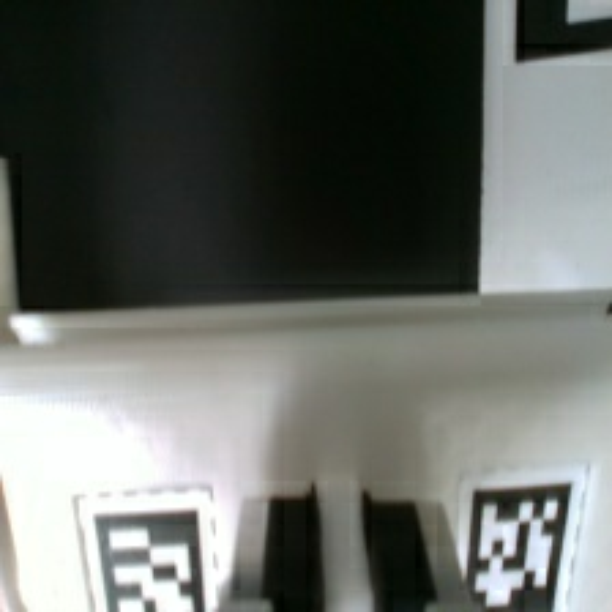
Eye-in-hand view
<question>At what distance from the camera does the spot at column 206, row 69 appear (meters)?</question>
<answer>0.14 meters</answer>
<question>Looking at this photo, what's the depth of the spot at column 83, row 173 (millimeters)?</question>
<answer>140 millimeters</answer>
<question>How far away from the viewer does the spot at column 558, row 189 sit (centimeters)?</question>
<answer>16 centimeters</answer>
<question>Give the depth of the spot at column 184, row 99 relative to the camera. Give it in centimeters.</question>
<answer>14 centimeters</answer>
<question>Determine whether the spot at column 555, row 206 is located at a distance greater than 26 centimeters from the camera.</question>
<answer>no</answer>
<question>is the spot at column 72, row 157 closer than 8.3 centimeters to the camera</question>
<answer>no</answer>
